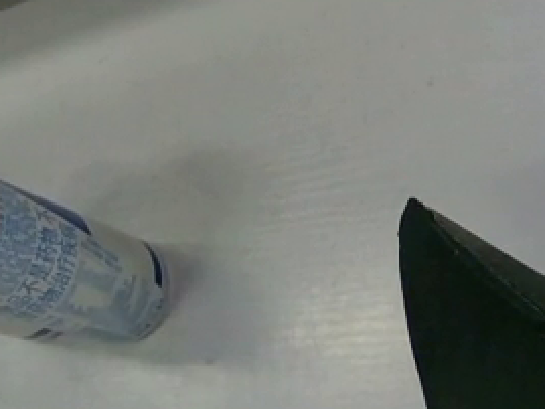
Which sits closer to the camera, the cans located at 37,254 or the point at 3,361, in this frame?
The cans located at 37,254.
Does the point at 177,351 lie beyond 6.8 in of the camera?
Yes.
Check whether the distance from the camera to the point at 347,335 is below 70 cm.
Yes.
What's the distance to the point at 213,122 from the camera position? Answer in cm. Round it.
41 cm.
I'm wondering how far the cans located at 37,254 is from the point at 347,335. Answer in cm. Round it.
14 cm.
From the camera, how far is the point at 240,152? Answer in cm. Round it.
40 cm.
